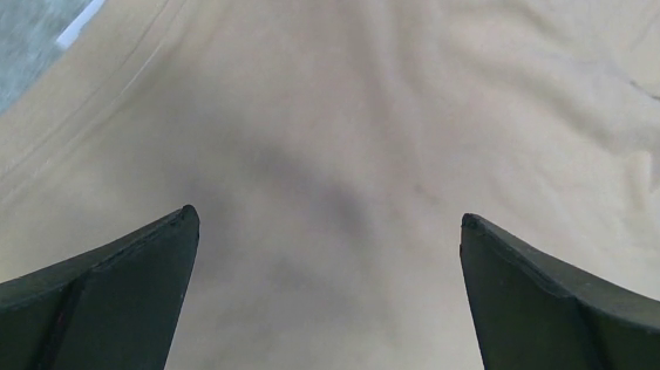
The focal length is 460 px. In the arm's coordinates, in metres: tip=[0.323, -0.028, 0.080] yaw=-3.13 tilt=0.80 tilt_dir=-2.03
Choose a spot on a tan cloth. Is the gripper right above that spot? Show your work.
Tan cloth: at (342, 69)
Going straight down, the gripper lands at: (269, 179)
Error right in the image ≈ 0.036 m
Error up in the image ≈ 0.050 m
Image right, in the arm's axes = (cos(yaw), sin(yaw)) = (cos(-3.13), sin(-3.13)) = (-1.000, -0.012)
Image up, in the arm's axes = (-sin(yaw), cos(yaw)) = (0.012, -1.000)
Move = error right × image right + error up × image up = 0.036 × (-1.000, -0.012) + 0.050 × (0.012, -1.000) = (-0.035, -0.050) m
New position = tip + move = (0.323, -0.028) + (-0.035, -0.050) = (0.288, -0.078) m
Distance to move = √((-0.035)² + (-0.050)²) = 0.061 m
Lined up (within 0.02 m)? 0.061 ≥ 0.02, so no
